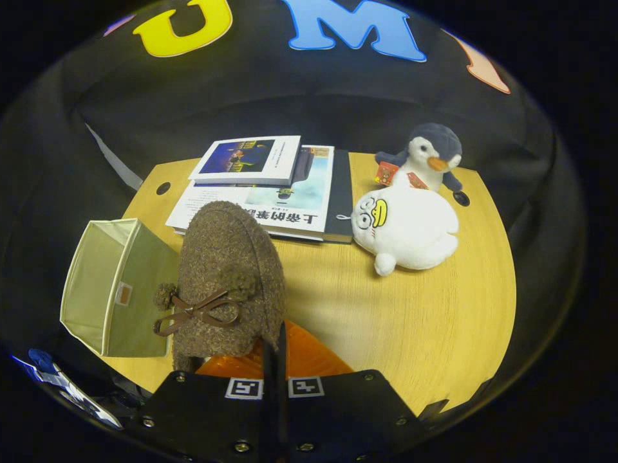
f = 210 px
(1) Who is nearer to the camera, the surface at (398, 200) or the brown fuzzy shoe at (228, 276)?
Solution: The brown fuzzy shoe at (228, 276).
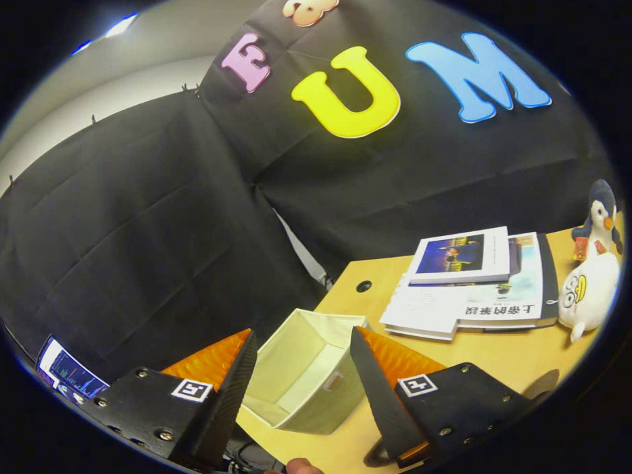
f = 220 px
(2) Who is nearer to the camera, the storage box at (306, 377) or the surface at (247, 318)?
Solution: The storage box at (306, 377).
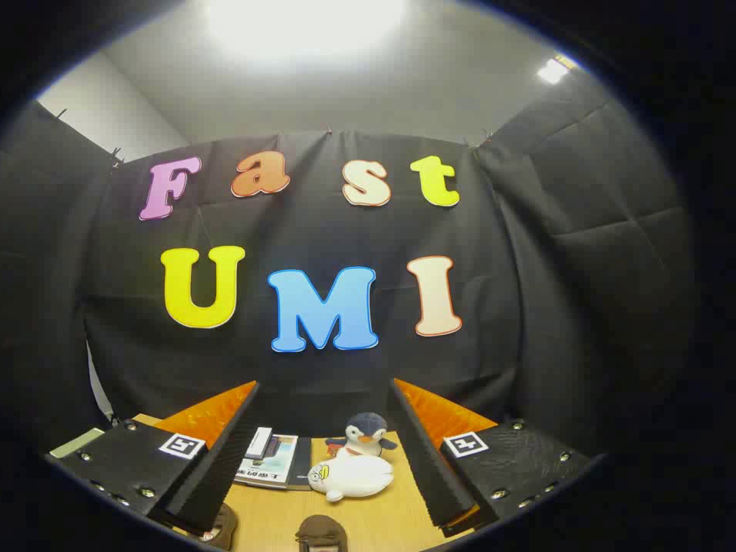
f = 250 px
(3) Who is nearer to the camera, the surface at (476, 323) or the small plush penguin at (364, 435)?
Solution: The small plush penguin at (364, 435).
